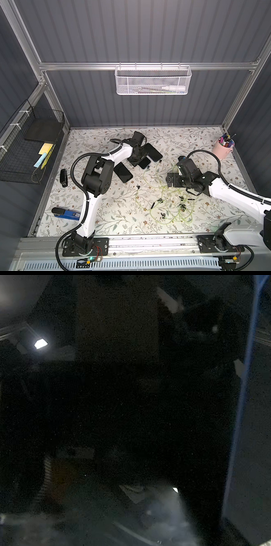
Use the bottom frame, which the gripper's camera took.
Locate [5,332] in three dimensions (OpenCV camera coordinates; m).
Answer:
(-0.033, -0.019, 0.066)

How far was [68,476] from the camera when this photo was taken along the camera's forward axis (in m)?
0.086

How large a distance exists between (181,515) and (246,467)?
5.7 centimetres

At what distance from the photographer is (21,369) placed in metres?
0.070

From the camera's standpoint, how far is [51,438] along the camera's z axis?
3.14 inches

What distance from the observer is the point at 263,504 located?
16.4cm

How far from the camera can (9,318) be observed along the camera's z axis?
0.065 metres

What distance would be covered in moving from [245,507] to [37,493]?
11.2 cm

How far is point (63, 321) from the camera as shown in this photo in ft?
0.223

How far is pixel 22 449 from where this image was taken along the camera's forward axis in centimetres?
7.9

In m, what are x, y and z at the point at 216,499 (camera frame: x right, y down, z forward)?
(0.026, 0.026, 0.098)

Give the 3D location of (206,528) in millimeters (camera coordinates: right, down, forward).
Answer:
(23, 37, 102)

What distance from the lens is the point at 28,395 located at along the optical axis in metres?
0.074

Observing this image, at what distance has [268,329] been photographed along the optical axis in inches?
4.27
